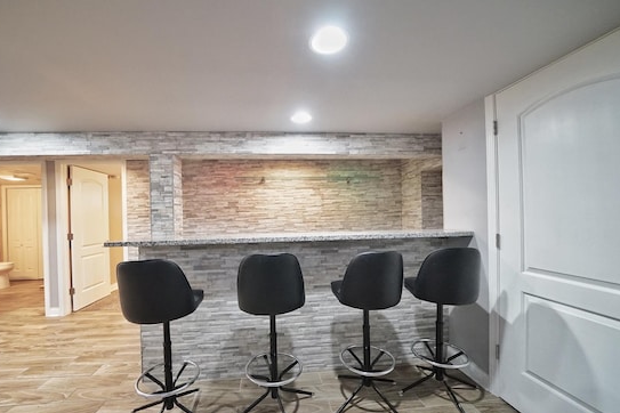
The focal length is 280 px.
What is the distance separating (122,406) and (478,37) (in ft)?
10.1

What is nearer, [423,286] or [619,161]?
[619,161]

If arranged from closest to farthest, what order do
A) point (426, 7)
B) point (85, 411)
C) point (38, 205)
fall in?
point (426, 7), point (85, 411), point (38, 205)

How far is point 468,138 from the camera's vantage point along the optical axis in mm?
2321

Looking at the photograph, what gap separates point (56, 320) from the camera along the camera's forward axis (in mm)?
3342

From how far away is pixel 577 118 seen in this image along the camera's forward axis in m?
1.55

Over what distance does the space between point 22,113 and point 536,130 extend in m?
3.70

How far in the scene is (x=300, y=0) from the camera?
111 cm

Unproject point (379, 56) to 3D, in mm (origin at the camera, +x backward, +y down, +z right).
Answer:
(-1543, -801, 364)

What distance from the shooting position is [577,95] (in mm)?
1560

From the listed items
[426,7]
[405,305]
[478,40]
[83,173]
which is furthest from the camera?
[83,173]

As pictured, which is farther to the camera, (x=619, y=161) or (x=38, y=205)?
(x=38, y=205)

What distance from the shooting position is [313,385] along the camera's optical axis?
2084 mm

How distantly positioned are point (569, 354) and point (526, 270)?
47 cm

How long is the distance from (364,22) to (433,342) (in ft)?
8.02

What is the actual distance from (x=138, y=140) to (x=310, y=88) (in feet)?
6.26

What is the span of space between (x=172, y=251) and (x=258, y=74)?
144 cm

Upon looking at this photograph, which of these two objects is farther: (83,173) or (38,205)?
(38,205)

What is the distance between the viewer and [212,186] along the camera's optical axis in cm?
394

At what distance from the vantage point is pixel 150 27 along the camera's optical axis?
121cm

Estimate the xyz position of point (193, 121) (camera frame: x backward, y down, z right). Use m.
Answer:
(-2.48, -0.77, -1.07)

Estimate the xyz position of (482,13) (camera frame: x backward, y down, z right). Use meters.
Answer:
(-1.24, -0.81, 0.72)

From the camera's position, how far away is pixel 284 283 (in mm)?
1670
